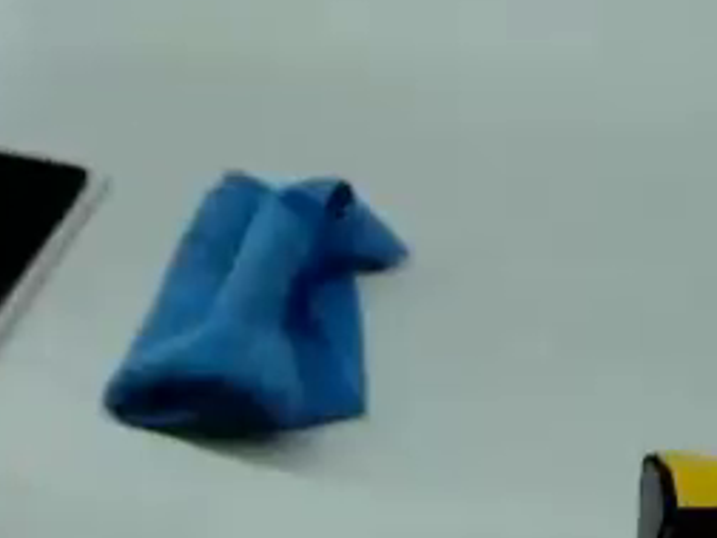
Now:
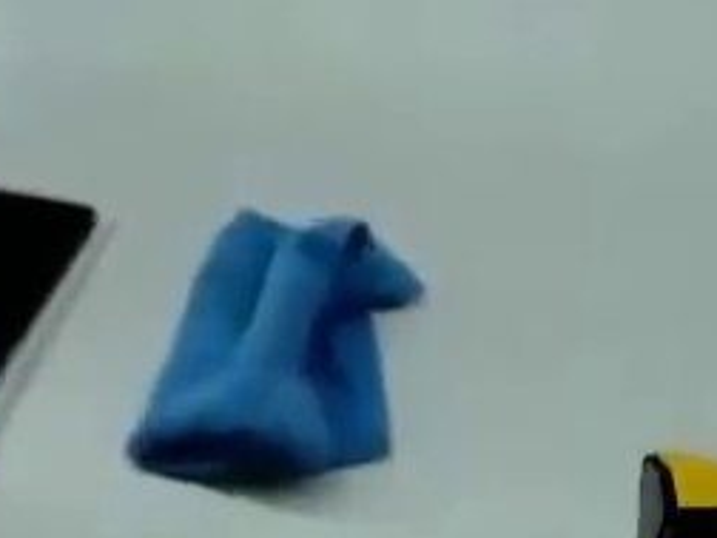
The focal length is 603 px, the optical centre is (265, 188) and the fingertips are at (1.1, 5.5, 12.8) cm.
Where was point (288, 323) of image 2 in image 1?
[269, 278]
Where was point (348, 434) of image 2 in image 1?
[323, 387]
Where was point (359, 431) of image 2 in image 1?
[335, 385]
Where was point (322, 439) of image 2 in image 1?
[295, 390]
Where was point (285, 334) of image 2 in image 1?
[265, 289]
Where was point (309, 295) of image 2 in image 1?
[291, 252]
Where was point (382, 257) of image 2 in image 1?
[364, 217]
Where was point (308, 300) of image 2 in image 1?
[289, 257]
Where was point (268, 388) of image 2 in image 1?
[246, 340]
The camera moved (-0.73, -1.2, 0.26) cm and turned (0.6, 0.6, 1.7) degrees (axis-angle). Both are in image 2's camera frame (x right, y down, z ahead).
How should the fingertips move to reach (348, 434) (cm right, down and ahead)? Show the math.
Same point in image 1: (323, 387)
Lens distortion: too large to triangulate
Estimated depth ≈ 17.2 cm
Right of the camera ≈ 2.5 cm
Down from the camera ≈ 7.5 cm
Offset = (right, down, depth) - fingertips = (2.5, 7.5, 17.2) - (1.1, 5.5, 12.8) = (1.4, 2.0, 4.4) cm
Is that point where the fingertips would close? no
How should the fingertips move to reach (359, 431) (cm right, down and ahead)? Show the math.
Same point in image 1: (335, 385)
Lens distortion: too large to triangulate
Estimated depth ≈ 17.3 cm
Right of the camera ≈ 2.9 cm
Down from the camera ≈ 7.4 cm
Offset = (right, down, depth) - fingertips = (2.9, 7.4, 17.3) - (1.1, 5.5, 12.8) = (1.8, 1.9, 4.5) cm
Is that point where the fingertips would close? no
